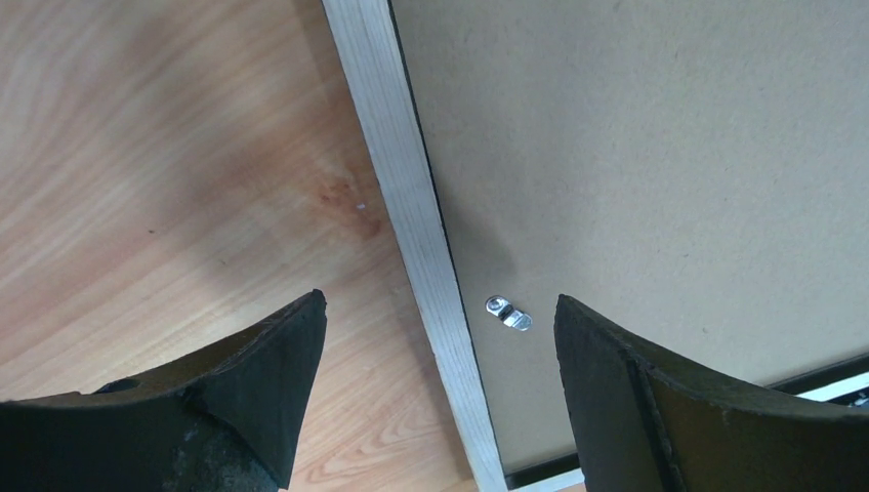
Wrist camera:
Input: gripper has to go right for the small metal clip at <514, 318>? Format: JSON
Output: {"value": true}
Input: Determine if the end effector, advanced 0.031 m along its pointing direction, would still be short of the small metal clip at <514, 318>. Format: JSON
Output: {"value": false}
